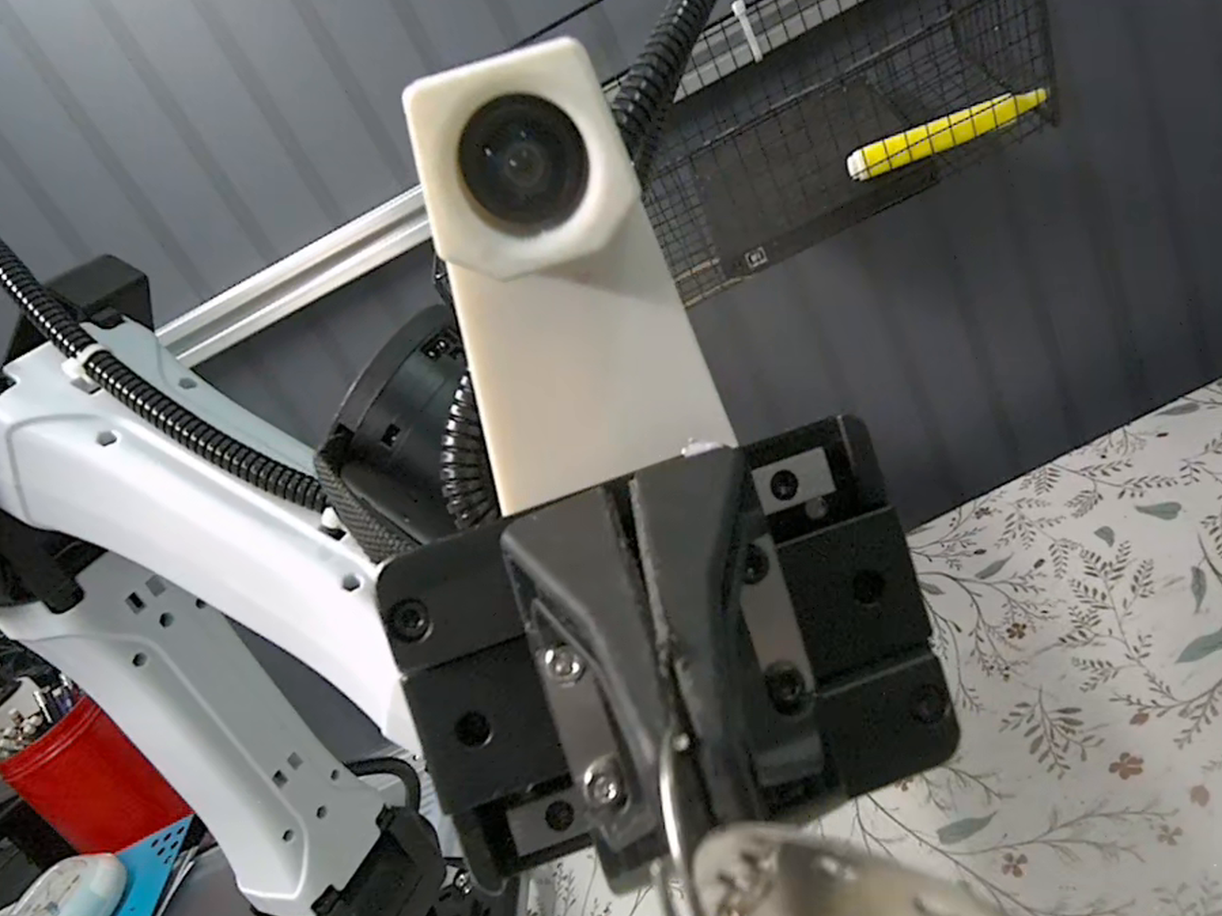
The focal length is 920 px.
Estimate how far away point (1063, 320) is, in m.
0.749
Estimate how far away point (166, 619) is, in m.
0.403
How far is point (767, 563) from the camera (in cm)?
16.3
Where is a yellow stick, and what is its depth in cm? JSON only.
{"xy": [1006, 109], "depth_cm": 52.0}
